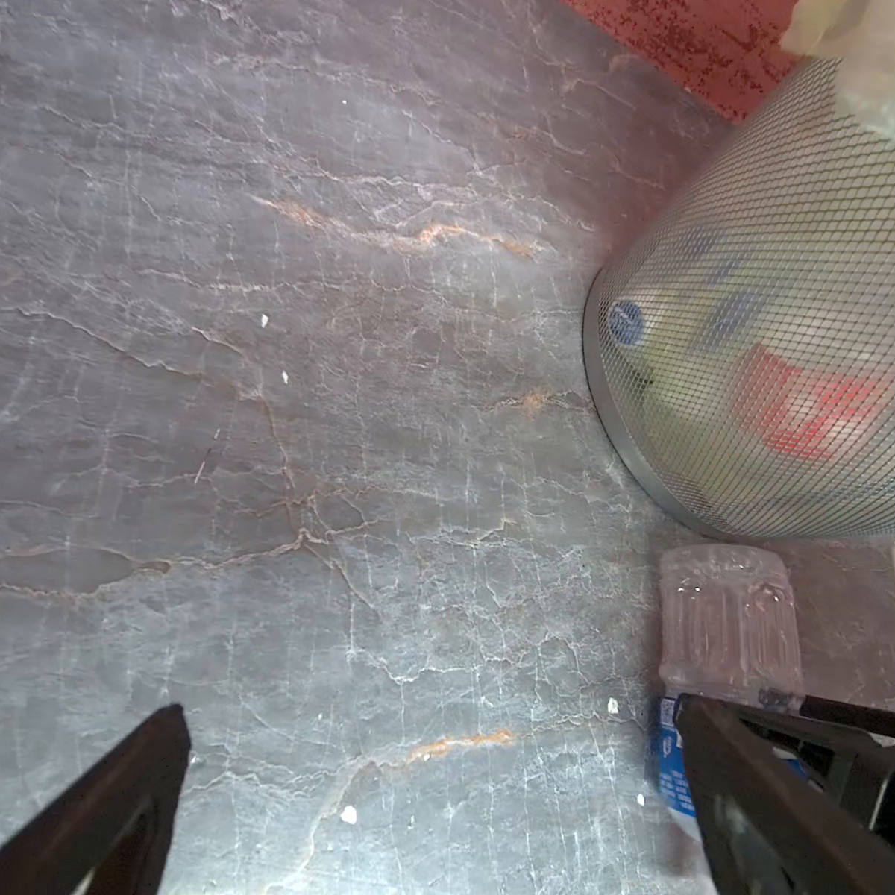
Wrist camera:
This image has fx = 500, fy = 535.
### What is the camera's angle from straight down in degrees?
approx. 29°

